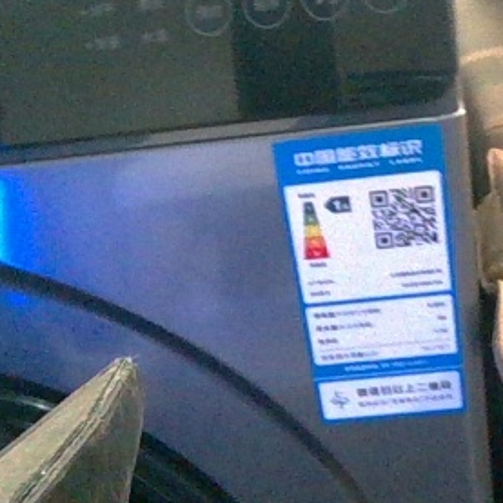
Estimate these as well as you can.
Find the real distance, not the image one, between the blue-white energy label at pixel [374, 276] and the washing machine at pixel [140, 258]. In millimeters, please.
Around 101 mm.
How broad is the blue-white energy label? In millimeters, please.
Around 68 mm.
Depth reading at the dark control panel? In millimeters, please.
Around 274 mm.
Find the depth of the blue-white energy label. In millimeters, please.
Around 310 mm.
